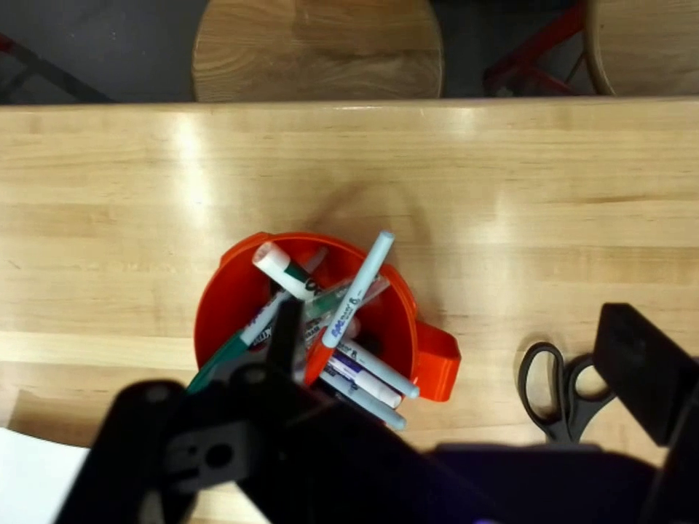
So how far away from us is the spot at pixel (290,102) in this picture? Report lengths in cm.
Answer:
approximately 38.3 centimeters
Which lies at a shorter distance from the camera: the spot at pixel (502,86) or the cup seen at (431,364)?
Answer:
the cup seen at (431,364)
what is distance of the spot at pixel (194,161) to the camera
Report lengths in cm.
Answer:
approximately 39.8 centimeters
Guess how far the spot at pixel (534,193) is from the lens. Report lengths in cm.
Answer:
approximately 36.9 centimeters
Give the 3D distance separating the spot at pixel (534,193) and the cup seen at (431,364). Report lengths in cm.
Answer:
approximately 14.4 centimeters
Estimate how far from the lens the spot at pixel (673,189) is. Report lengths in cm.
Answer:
approximately 35.7 centimeters
